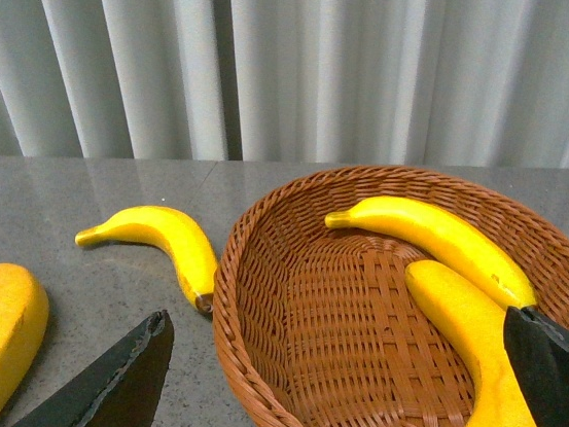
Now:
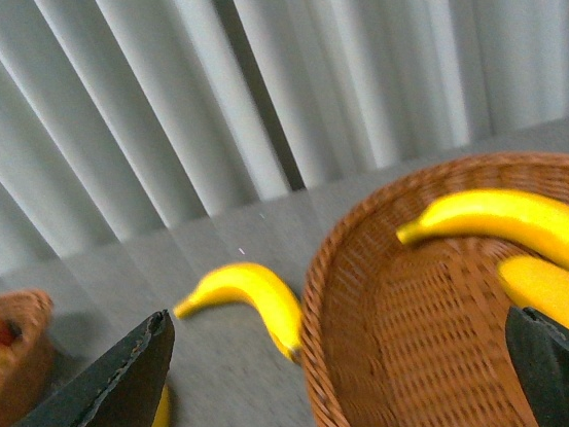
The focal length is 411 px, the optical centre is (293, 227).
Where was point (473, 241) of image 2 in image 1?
[390, 241]
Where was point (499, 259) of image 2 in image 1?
[409, 262]
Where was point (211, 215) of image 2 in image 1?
[137, 158]
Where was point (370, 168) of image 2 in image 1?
[309, 159]
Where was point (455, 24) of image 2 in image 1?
[422, 53]
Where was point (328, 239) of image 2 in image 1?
[261, 203]
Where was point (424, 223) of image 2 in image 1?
[352, 214]
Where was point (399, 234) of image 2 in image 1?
[327, 218]
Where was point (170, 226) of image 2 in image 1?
[88, 157]
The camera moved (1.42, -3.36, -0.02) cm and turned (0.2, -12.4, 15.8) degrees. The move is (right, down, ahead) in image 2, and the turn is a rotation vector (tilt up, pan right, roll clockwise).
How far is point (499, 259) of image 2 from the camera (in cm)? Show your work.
Same point in image 1: (409, 262)
Lens distortion: small
Without the rotation = (409, 262) rotated by (-0.2, 12.4, -15.8) degrees = (518, 218)
Disparity in y = 218 − 259 = -41 px
Pixels from centre = 218 − 227 = -9 px
Depth = (focal length × move down − pixels from centre × move ahead) ÷ disparity = (411 × (-3.36) − (-9) × (-0.02)) ÷ (-41) = (-1380.96 − 0.18) ÷ (-41) = -1381.14 ÷ (-41) = 33.7 cm
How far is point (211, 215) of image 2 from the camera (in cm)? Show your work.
Same point in image 1: (137, 158)
Lens distortion: small
Without the rotation = (137, 158) rotated by (-0.2, 12.4, -15.8) degrees = (220, 194)
Disparity in y = 194 − 215 = -21 px
Pixels from centre = 194 − 227 = -33 px
Depth = (focal length × move down − pixels from centre × move ahead) ÷ disparity = (411 × (-3.36) − (-33) × (-0.02)) ÷ (-21) = (-1380.96 − 0.66) ÷ (-21) = -1381.62 ÷ (-21) = 65.8 cm
